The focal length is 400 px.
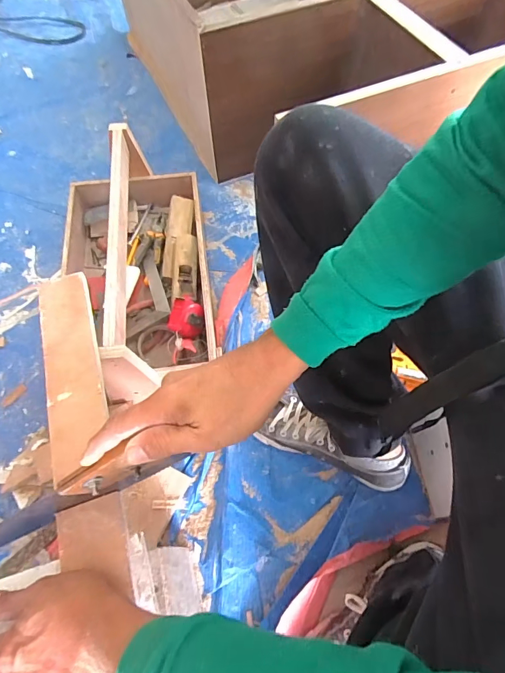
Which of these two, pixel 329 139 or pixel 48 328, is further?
pixel 48 328

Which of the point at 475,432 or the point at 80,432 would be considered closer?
the point at 475,432

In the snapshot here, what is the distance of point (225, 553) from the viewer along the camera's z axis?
0.577 m

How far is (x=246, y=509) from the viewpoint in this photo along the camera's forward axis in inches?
24.51

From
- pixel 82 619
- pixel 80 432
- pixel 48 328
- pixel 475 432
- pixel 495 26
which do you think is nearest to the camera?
pixel 475 432

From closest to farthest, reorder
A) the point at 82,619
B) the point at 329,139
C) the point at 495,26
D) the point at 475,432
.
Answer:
the point at 475,432 < the point at 82,619 < the point at 329,139 < the point at 495,26

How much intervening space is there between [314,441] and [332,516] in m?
0.117

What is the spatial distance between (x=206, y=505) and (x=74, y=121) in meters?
1.047

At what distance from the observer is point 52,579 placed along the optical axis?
0.363 metres

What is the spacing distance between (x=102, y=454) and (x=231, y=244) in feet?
2.074

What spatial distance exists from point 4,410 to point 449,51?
951 mm

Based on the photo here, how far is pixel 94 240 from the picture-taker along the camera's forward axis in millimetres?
862

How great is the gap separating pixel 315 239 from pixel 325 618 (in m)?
0.512

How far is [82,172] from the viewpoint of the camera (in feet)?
3.263

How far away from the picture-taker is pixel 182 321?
0.686 metres

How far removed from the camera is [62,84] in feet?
3.764

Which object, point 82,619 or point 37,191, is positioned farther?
point 37,191

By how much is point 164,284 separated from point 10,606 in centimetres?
54.8

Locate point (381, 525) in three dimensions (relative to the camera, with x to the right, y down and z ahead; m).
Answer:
(0.191, 0.279, 0.586)

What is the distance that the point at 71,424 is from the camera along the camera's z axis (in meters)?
0.459

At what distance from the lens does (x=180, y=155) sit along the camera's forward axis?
3.251ft

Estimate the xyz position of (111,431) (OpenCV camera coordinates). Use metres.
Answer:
(-0.113, 0.076, 0.319)

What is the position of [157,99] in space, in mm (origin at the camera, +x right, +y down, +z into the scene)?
(-266, -667, 1117)
